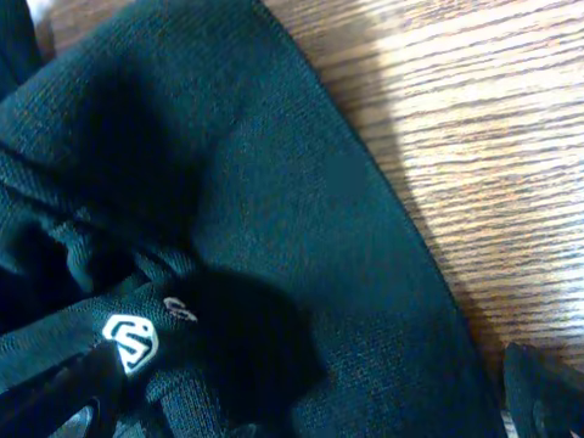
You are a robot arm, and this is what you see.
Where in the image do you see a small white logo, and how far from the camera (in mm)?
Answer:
<129, 341>, 101 mm
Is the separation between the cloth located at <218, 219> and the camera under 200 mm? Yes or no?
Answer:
Yes.
